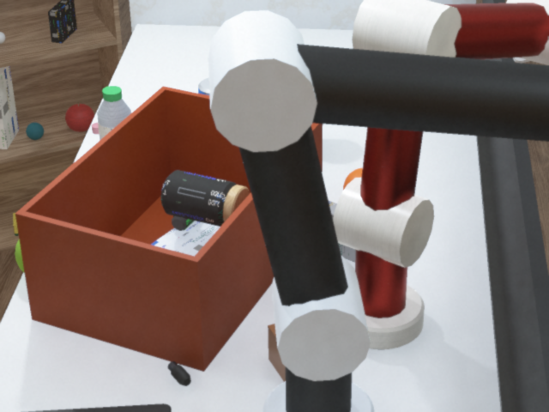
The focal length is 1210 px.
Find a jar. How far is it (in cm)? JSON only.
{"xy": [201, 197], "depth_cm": 160.1}
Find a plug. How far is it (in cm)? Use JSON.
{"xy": [179, 373], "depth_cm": 149.8}
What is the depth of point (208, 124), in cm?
180.3
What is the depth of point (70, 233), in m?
1.500
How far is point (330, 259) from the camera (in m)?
1.267
